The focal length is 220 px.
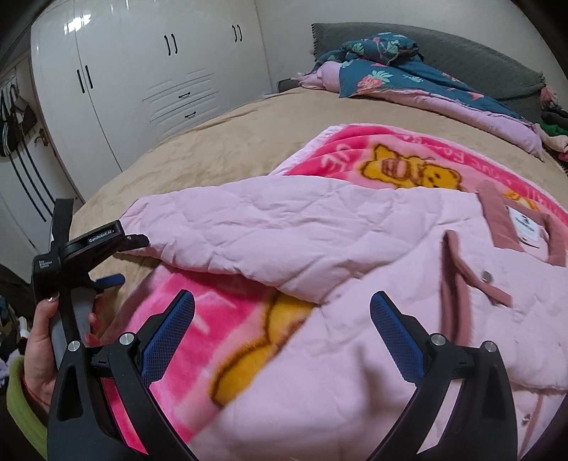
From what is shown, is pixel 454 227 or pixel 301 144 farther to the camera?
pixel 301 144

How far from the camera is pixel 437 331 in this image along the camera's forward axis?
0.438 feet

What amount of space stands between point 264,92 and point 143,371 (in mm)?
2879

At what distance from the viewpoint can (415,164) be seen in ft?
1.22

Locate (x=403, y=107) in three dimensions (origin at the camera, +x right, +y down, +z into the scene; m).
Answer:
(0.580, -0.605, 0.804)

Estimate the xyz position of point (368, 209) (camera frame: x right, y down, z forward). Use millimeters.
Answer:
(102, -27, 246)

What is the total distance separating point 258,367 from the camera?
0.532 ft

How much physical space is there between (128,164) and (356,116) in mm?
1721

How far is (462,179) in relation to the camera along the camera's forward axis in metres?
0.33

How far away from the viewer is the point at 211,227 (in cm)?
25.2

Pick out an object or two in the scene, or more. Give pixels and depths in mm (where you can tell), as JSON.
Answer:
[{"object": "bright pink cartoon-bear blanket", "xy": [391, 167], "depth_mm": 371}, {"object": "grey headboard", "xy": [479, 60]}, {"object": "pale pink quilted jacket", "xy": [407, 283], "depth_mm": 172}]

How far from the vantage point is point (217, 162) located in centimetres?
53.3

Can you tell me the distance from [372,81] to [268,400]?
49.83 inches

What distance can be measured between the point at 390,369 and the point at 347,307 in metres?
0.07

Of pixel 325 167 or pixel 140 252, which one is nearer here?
pixel 140 252

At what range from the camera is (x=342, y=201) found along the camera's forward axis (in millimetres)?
257

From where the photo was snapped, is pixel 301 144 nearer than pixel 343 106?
Yes

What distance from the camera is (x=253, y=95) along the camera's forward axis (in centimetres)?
219.7
